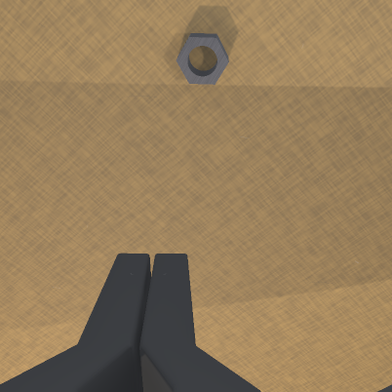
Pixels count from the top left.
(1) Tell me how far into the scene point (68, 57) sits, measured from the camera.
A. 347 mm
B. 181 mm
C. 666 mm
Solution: A
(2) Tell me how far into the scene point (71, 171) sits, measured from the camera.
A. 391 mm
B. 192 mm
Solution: A
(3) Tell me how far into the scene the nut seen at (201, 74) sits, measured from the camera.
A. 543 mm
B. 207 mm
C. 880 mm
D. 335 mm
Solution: D
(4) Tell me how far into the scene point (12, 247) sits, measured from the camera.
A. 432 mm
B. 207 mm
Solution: A
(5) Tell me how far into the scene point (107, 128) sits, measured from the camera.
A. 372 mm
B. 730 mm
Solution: A
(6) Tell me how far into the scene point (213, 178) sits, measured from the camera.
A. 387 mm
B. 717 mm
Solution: A
